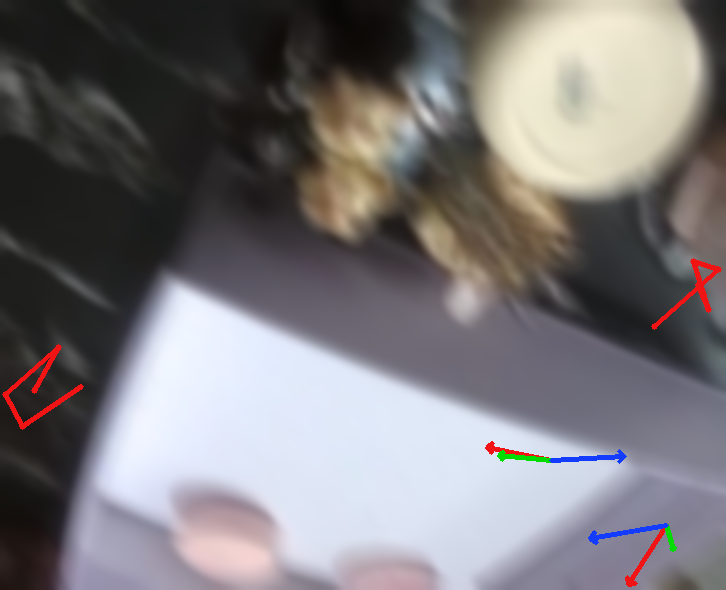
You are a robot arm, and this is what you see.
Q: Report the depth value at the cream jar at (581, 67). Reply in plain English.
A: 4.8 inches from the camera.
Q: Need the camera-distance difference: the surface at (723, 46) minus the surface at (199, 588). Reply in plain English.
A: Approximately -6.0 inches.
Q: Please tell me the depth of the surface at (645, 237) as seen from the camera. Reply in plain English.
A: I'd estimate 7.7 inches.
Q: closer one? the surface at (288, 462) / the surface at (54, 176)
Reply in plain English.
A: The surface at (54, 176) is the nearer one.
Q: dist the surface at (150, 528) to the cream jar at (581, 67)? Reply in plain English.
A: Around 12.2 inches, point to point.
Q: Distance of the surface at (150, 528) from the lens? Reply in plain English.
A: 12.6 inches or so.
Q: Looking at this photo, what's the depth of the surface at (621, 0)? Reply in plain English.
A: I'd estimate 4.4 inches.
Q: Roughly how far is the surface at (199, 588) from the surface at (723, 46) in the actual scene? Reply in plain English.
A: The distance is about 13.4 inches.
